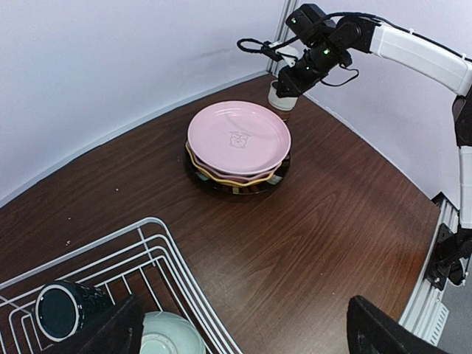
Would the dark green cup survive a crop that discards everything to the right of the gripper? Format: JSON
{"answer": "yes"}
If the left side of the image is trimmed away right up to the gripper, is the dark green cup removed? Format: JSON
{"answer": "yes"}
